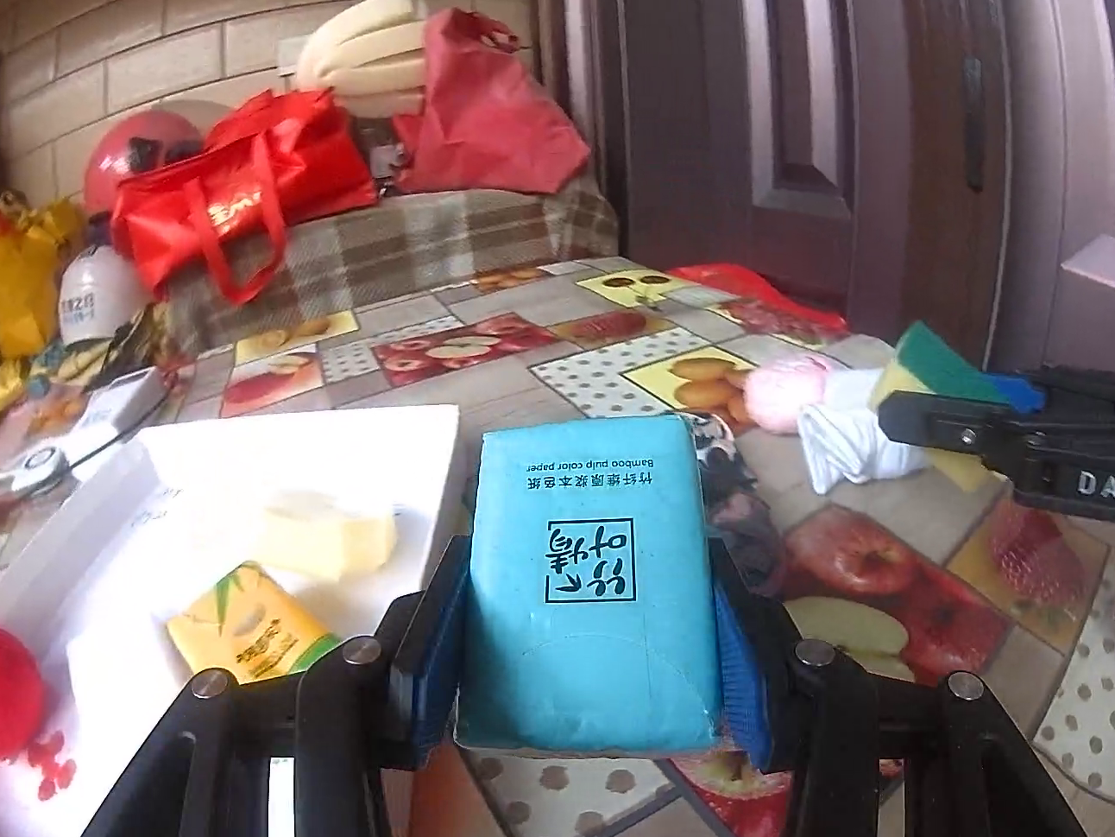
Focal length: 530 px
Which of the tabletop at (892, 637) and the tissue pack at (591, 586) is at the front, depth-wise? The tissue pack.
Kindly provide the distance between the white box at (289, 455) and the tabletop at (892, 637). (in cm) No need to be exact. 33 centimeters.
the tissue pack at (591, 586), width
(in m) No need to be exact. 0.05 meters.
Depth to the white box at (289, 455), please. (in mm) 289 millimeters.
